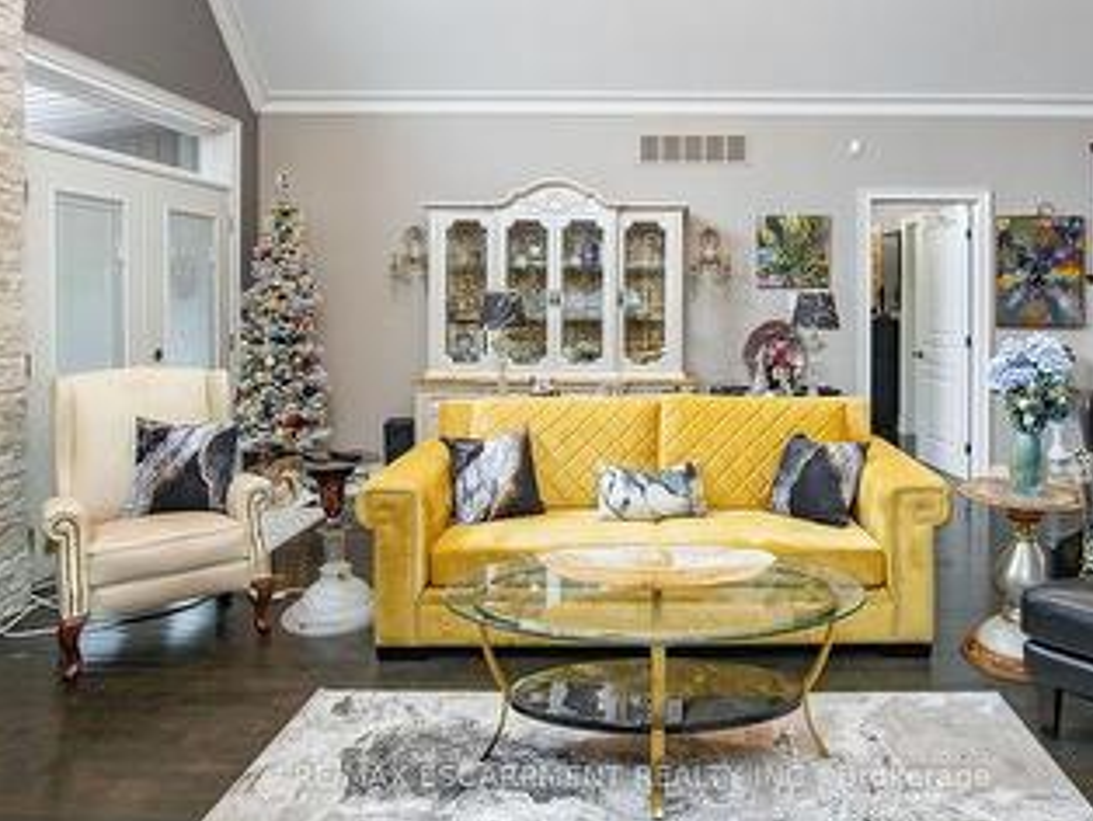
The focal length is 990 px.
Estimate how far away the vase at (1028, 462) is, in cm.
374.0
